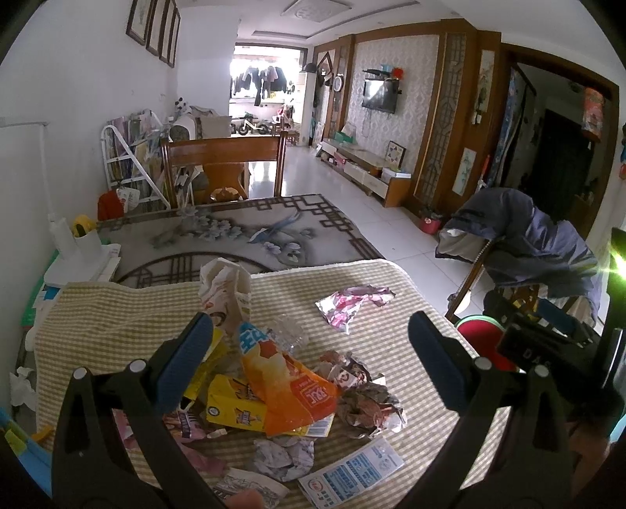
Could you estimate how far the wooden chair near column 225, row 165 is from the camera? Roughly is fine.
72 cm

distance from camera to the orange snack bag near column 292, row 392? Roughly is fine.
20 cm

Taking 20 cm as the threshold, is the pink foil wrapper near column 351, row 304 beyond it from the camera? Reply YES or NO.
YES

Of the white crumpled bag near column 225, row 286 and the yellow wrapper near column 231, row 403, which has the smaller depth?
the yellow wrapper

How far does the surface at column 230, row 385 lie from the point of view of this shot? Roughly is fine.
22 cm

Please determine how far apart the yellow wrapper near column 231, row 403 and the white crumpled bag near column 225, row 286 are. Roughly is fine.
13 cm

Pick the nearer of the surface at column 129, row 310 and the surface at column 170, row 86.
the surface at column 129, row 310

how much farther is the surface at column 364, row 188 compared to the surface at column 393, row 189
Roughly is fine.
43 cm

